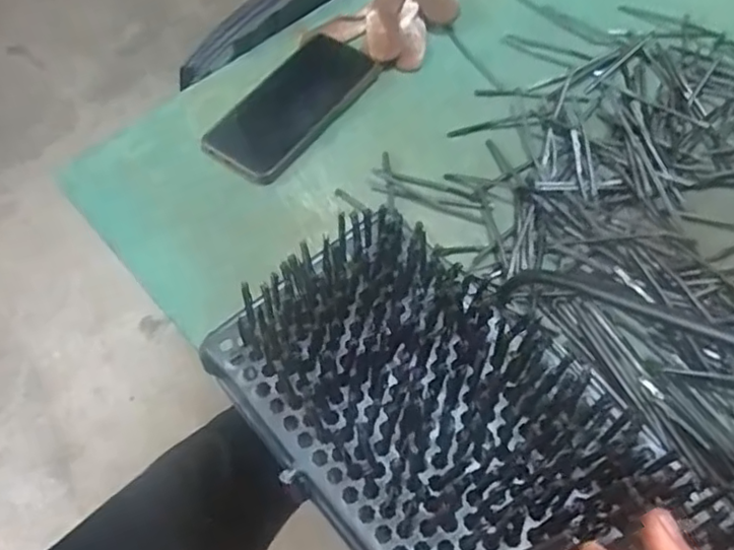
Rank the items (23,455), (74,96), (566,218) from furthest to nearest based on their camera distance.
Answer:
(74,96)
(23,455)
(566,218)

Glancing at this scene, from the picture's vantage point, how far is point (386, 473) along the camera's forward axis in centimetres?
30.8

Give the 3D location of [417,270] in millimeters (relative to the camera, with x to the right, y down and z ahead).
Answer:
(27, -2, 341)

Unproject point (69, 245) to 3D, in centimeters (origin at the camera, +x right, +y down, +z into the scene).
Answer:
(-58.7, -5.9, 120.6)

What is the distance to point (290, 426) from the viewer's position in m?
0.32

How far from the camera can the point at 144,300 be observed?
1131 mm

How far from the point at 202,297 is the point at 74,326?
80.1 cm

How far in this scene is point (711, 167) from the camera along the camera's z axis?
1.644ft

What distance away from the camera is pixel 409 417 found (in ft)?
1.05

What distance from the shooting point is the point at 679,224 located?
1.569 ft

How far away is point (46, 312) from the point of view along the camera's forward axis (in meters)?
1.15

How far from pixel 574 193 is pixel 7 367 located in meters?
1.03

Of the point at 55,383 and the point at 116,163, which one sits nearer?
the point at 116,163

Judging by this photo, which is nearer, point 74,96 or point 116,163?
point 116,163

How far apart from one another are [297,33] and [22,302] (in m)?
0.87

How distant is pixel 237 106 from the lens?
1.766 feet

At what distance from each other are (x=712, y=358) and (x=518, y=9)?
0.38 m

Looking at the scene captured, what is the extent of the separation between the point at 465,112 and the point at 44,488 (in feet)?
2.94

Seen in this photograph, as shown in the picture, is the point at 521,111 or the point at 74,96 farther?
the point at 74,96

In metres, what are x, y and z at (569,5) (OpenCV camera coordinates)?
(0.197, -0.263, 0.619)

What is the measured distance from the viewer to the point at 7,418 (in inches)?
41.44

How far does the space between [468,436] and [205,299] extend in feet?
0.76

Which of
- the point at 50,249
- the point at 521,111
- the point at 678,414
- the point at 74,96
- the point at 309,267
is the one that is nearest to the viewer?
the point at 309,267
